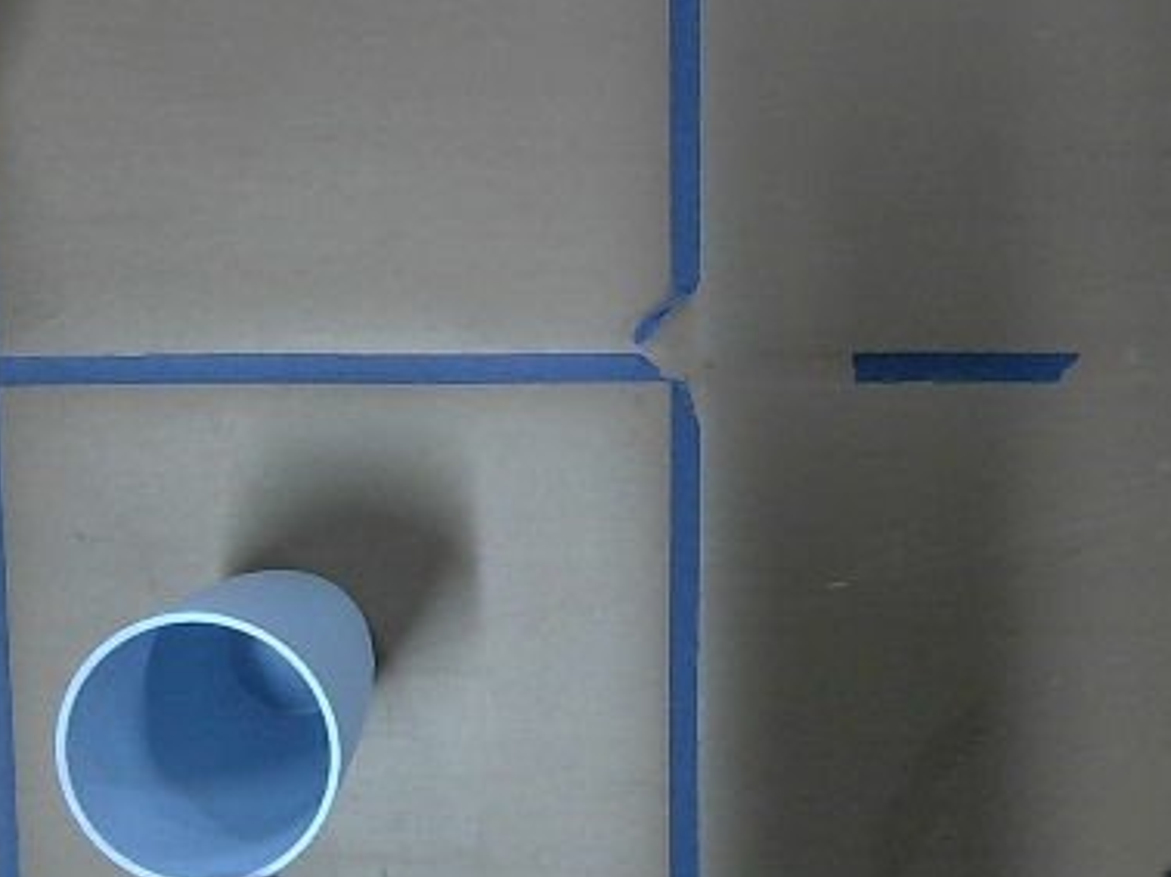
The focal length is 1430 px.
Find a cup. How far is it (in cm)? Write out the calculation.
Pixel: (209, 732)
Edges: (72, 812), (373, 668)
Size in the image = √((373 - 72)² + (812 - 668)²) = 334 px
Physical size ≈ 9.9 cm
Depth = focal length × physical size / size in the image = 1430 × 9.9 / 334 = 42.4 cm
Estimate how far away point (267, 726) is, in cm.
49.0
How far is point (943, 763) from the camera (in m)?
0.492
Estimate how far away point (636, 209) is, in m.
0.476
